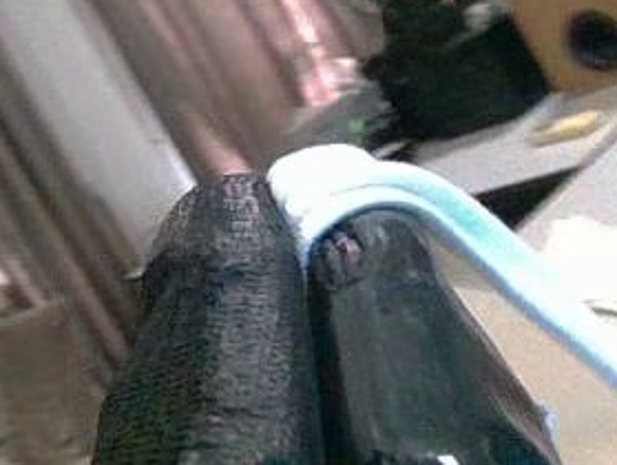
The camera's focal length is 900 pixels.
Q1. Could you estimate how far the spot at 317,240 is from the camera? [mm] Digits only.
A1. 84

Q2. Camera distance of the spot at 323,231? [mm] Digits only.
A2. 84

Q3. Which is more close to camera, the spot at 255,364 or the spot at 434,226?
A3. spot at 255,364

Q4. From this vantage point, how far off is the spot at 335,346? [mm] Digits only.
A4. 70

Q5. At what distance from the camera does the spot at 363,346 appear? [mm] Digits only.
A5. 68

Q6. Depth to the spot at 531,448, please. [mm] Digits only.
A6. 66

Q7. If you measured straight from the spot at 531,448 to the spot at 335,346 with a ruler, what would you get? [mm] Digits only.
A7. 15

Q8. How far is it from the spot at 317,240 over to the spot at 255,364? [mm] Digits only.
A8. 22

